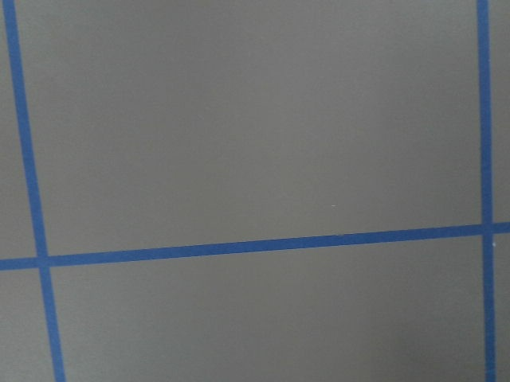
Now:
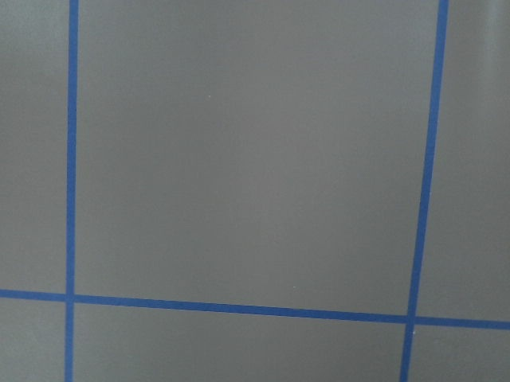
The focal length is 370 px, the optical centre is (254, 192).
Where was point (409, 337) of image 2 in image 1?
[488, 252]
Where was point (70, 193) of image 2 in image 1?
[24, 121]
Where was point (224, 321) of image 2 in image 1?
[249, 264]
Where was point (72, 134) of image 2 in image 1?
[17, 40]
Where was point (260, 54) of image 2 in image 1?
out of view
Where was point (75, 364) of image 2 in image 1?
[62, 349]
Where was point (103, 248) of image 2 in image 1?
[79, 189]
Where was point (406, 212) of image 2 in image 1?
[466, 87]
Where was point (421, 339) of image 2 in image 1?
[503, 252]
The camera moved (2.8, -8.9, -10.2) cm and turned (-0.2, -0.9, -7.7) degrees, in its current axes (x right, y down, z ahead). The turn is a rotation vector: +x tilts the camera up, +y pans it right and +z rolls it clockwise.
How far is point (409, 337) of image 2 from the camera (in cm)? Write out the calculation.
Match in image 1: (488, 252)
Lens distortion: small
With the camera's turn undone = (488, 252) rotated by (0.2, 0.9, 7.7) degrees = (486, 283)
Parallax in x = 486 − 409 = 77 px
Pixels from centre = 486 − 254 = 232 px
Depth = (focal length × move right − pixels from centre × move ahead) ÷ parallax = (370 × 2.8 − 232 × (-10.2)) ÷ 77 = (1036 − (-2366.4)) ÷ 77 = 3402.4 ÷ 77 = 44.2 cm
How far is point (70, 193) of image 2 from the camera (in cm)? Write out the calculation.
Match in image 1: (24, 121)
Lens distortion: small
With the camera's turn undone = (24, 121) rotated by (0.2, 0.9, 7.7) degrees = (43, 91)
Parallax in y = 91 − 193 = -102 px
Pixels from centre = 91 − 192 = -101 px
Depth = (focal length × move down − pixels from centre × move ahead) ÷ parallax = (370 × (-8.9) − (-101) × (-10.2)) ÷ (-102) = (-3293 − 1030.2) ÷ (-102) = -4323.2 ÷ (-102) = 42.4 cm
